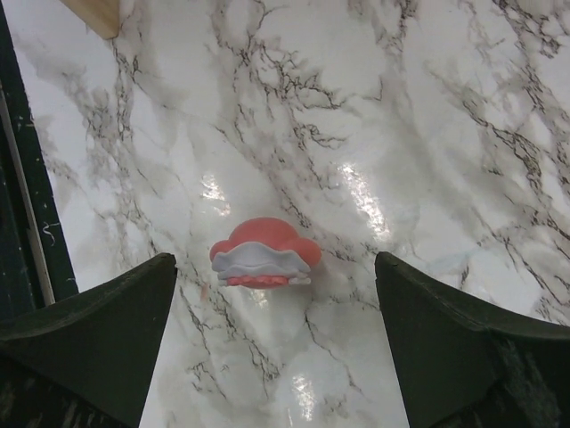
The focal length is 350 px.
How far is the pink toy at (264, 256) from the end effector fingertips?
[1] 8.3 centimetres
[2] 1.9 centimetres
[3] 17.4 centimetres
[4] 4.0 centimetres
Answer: 2
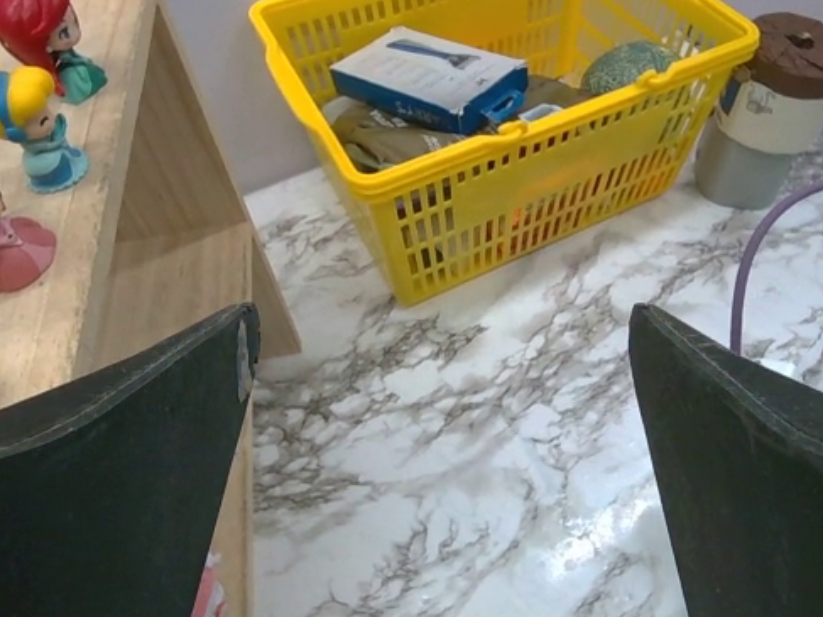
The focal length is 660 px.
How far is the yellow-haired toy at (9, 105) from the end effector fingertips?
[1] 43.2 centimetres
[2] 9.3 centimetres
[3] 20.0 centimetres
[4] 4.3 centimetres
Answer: 3
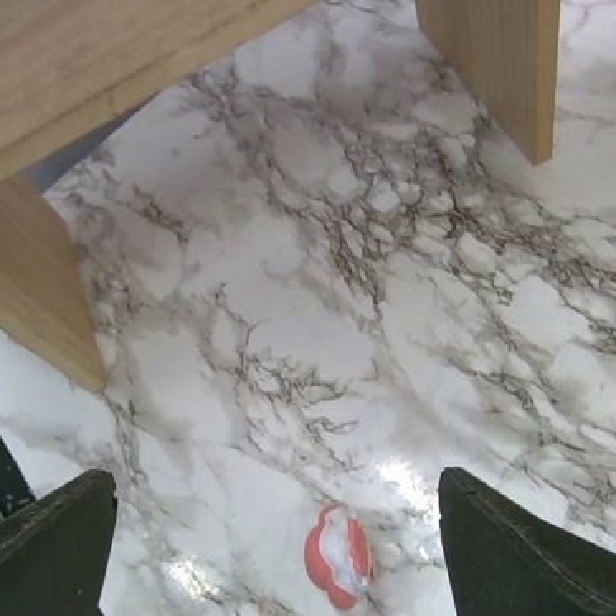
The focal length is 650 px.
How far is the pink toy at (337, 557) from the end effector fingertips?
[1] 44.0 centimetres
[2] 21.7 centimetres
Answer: 2
